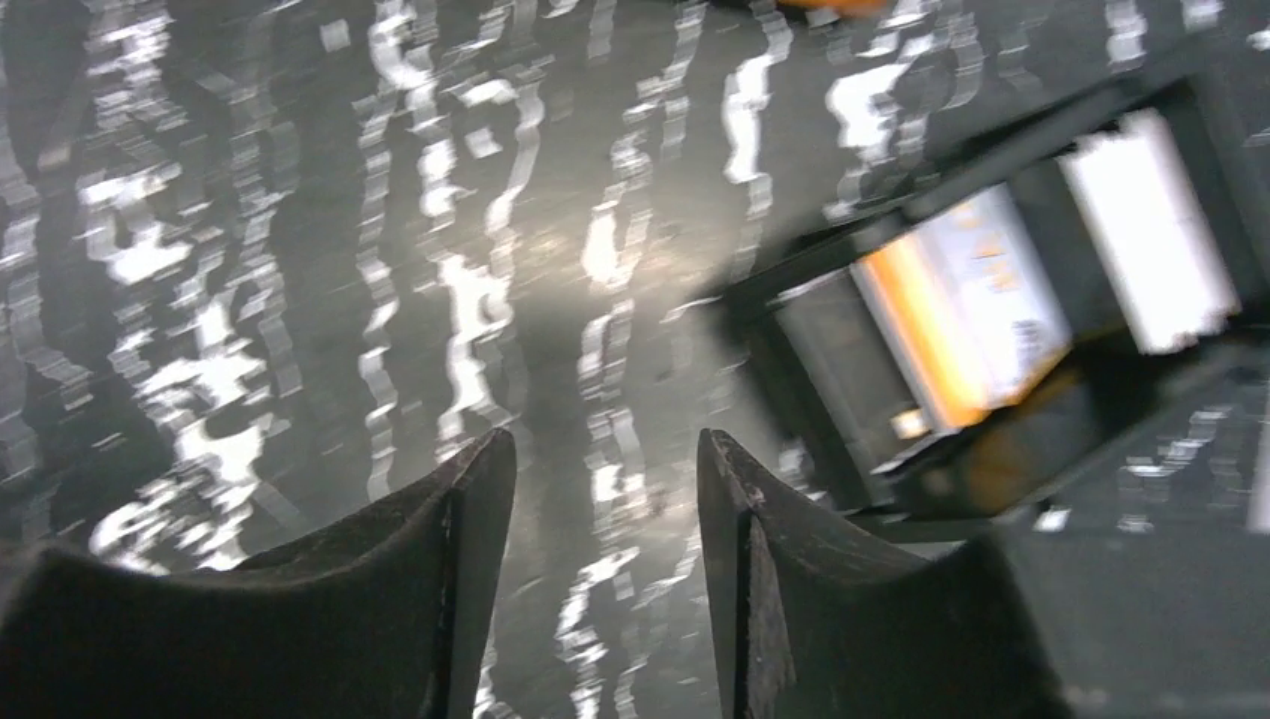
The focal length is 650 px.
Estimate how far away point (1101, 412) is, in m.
0.243
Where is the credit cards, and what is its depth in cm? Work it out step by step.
Pixel: (974, 306)
Edges: (892, 351), (1044, 273)
Size in the image = sqrt((1044 - 892)^2 + (351 - 273)^2) = 171 px
True size: about 7.6 cm
Distance = focal length * true size / size in the image = 650 * 7.6 / 171 = 28.9 cm
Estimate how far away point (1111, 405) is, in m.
0.244
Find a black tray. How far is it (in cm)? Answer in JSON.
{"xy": [816, 360], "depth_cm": 25.4}
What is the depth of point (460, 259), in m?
0.268
